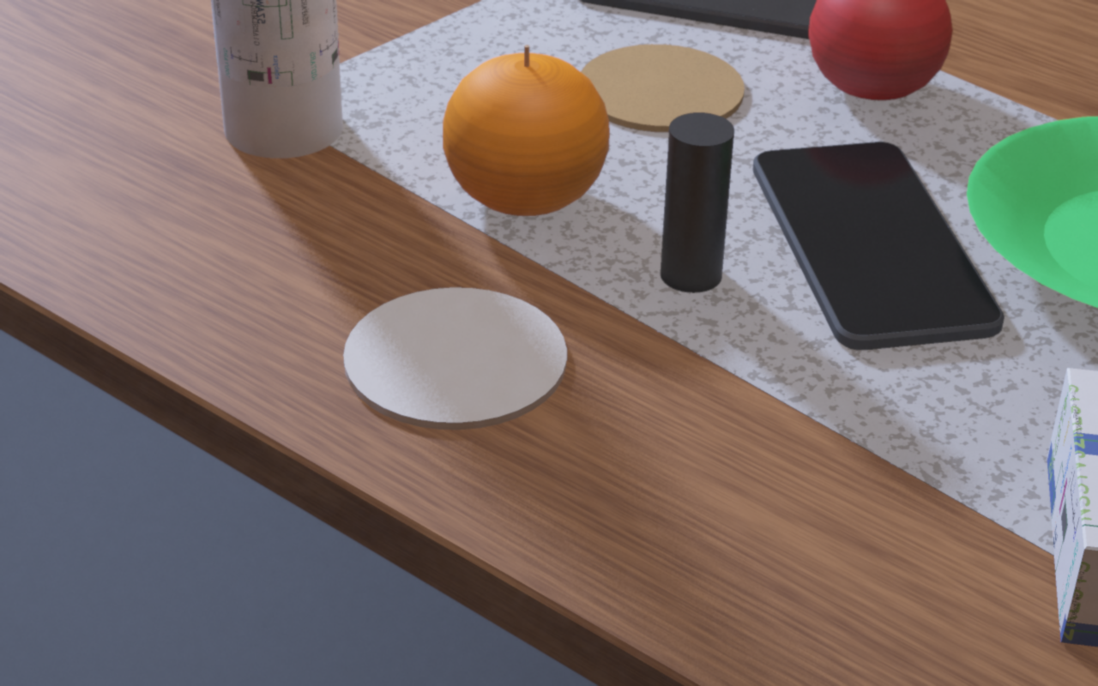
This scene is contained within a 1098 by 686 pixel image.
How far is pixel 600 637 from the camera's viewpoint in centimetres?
69.6

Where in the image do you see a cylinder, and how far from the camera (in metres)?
(696, 201), 0.836 metres

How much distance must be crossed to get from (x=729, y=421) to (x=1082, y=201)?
246mm

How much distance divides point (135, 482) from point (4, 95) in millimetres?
804

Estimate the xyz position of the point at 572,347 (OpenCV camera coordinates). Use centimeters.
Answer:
(1.0, 0.2, 83.2)

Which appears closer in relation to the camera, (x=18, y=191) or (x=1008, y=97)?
(x=18, y=191)

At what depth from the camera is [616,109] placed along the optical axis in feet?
3.240

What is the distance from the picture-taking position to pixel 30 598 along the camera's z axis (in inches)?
64.29

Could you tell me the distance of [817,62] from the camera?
994 millimetres

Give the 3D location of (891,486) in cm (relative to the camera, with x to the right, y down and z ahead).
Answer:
(13.6, 5.7, 76.2)

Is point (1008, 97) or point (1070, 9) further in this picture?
point (1070, 9)

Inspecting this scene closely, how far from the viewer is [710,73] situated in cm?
102.0

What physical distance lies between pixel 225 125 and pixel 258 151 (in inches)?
1.00

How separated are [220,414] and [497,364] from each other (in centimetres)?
11.8

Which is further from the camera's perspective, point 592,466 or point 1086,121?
point 1086,121

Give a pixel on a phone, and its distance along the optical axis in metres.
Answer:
[875, 247], 0.882 metres

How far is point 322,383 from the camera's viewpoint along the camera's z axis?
809 mm

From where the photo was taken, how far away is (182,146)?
0.960m

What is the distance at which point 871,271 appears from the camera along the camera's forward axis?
86.7 cm
